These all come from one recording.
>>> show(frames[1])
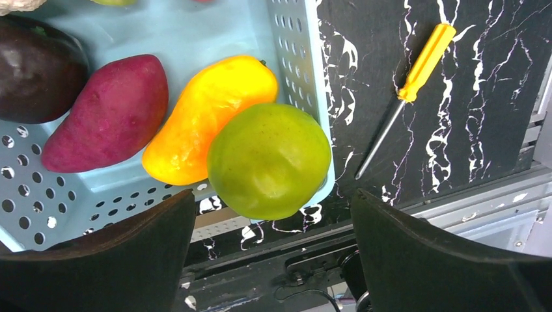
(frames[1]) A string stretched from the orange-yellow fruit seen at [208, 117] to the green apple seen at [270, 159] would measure 6.8 cm.
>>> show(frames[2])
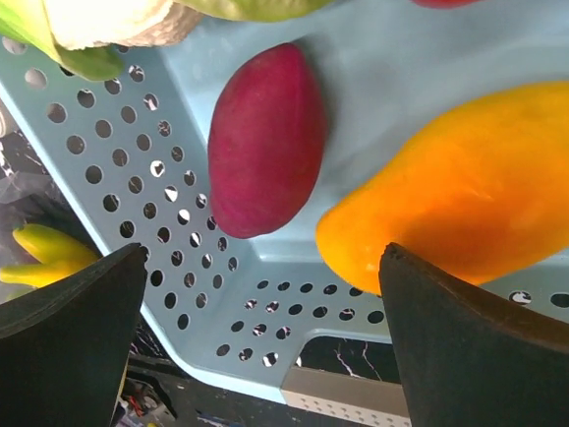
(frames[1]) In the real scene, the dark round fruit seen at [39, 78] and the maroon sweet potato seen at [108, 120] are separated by 4.0 cm, point to point.
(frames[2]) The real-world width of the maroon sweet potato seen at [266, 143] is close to 4.8 cm.
